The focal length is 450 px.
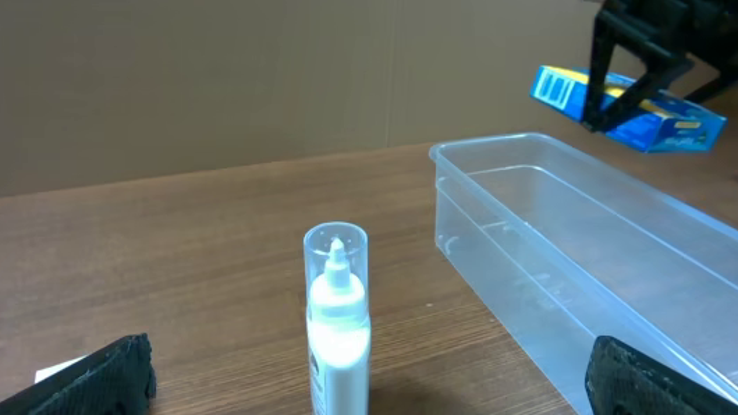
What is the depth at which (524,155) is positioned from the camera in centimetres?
43.8

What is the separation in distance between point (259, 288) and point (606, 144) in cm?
58.0

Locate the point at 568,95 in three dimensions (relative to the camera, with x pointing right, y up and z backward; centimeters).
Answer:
(15.3, 8.6, -34.1)

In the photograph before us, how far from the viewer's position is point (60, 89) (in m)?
0.498

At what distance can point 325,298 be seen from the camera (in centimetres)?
19.0

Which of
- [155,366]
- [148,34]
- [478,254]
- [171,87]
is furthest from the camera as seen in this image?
[171,87]

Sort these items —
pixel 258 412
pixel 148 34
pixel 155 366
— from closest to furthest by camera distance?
pixel 258 412 < pixel 155 366 < pixel 148 34

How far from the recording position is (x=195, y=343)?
1.106 ft

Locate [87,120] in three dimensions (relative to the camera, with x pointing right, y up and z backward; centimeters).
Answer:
(-32.6, 10.1, -52.1)

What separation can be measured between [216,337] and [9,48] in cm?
38.9

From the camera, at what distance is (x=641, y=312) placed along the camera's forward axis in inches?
14.59

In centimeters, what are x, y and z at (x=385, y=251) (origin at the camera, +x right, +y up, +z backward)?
(1.6, -4.2, -44.1)

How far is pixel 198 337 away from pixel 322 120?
35.8 centimetres

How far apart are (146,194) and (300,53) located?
253 millimetres

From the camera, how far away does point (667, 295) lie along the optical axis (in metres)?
0.345

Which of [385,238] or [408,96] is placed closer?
[385,238]

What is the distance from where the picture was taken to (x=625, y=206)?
0.361 meters

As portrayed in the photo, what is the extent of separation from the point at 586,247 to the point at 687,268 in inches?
3.61

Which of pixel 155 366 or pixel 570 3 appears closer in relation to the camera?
pixel 155 366

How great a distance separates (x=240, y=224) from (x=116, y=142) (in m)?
0.203

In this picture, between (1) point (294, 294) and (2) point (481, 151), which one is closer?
(1) point (294, 294)

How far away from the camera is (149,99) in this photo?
533mm

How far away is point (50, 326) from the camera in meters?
0.351
